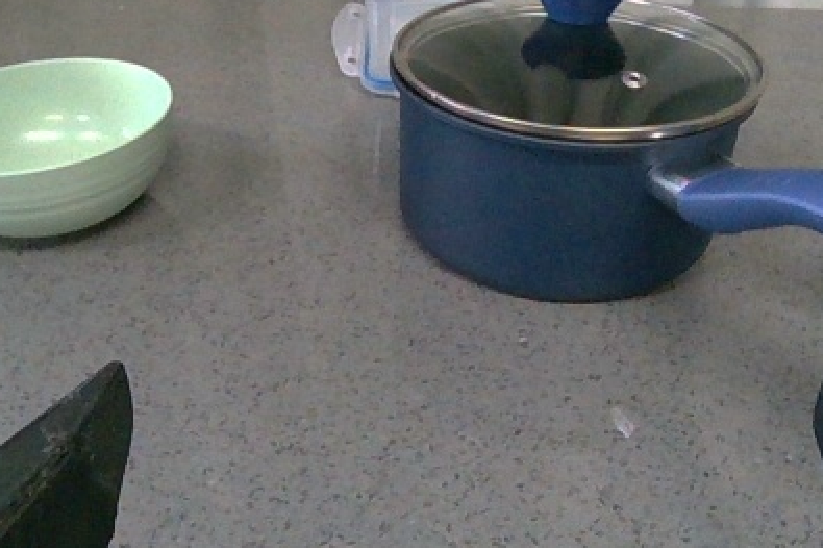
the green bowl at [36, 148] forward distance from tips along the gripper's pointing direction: 35 centimetres
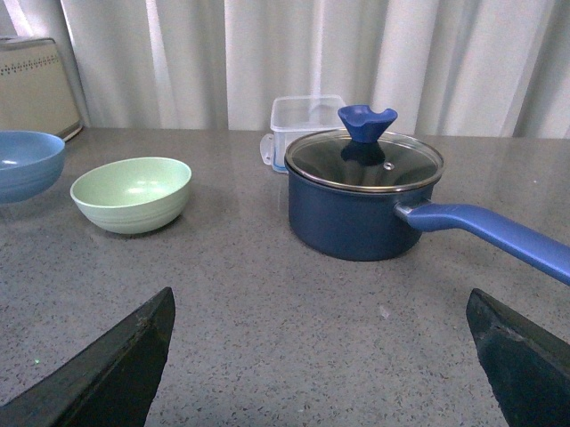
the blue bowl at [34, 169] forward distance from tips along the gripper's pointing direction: 30 centimetres
